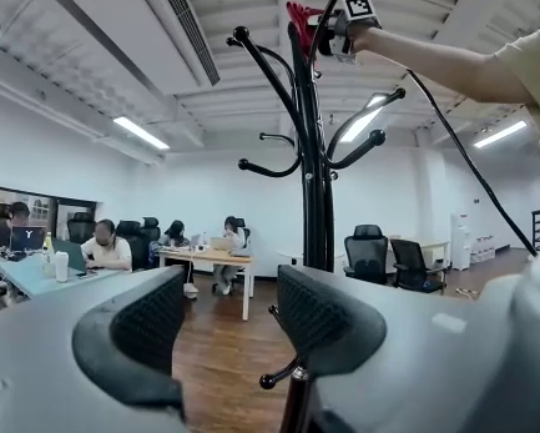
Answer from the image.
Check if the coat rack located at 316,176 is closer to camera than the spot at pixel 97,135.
yep
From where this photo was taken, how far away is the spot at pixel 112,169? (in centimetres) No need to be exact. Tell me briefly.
294 centimeters.
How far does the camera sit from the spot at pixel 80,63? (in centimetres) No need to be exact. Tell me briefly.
Looks like 102 centimeters.
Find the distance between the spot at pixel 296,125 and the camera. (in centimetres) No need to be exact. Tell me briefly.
Somewhere near 29 centimeters.
